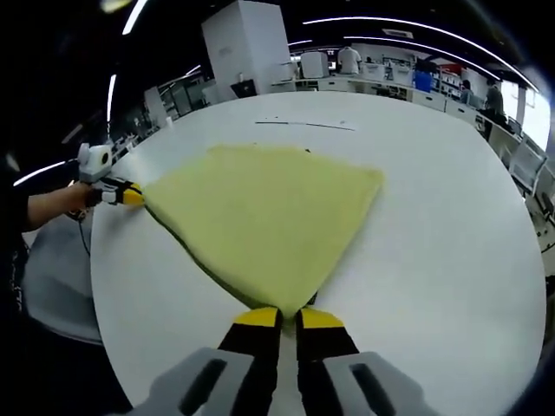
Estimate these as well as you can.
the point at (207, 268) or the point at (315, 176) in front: The point at (207, 268)
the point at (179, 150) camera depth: 0.480 meters
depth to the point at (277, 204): 0.188 meters
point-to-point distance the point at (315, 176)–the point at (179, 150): 0.494 meters
